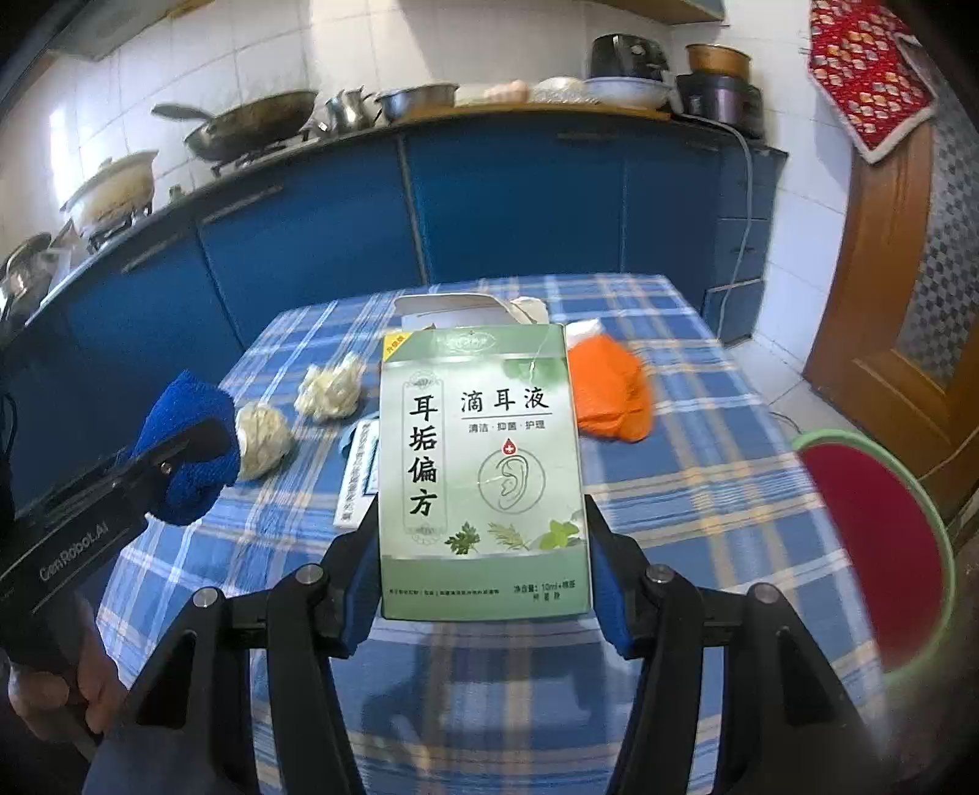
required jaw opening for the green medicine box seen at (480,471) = 5.3 centimetres.
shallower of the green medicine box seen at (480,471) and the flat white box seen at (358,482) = The green medicine box.
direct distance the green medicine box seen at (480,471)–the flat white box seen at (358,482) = 15.4 centimetres.
